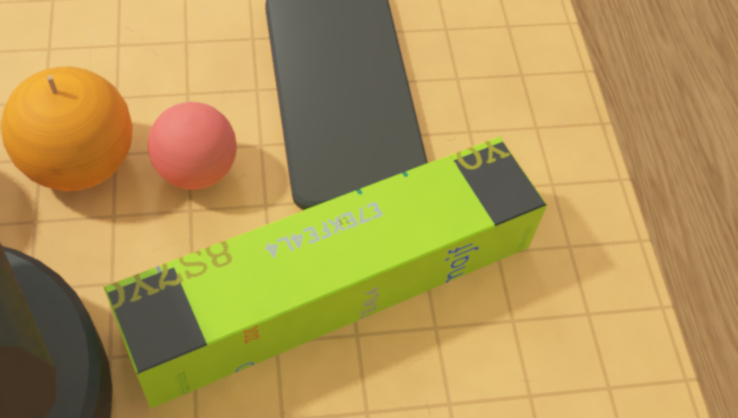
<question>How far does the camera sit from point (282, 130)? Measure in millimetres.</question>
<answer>It's 470 millimetres away.</answer>
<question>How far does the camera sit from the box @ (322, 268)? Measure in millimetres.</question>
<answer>It's 384 millimetres away.</answer>
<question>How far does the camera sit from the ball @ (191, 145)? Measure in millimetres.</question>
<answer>It's 417 millimetres away.</answer>
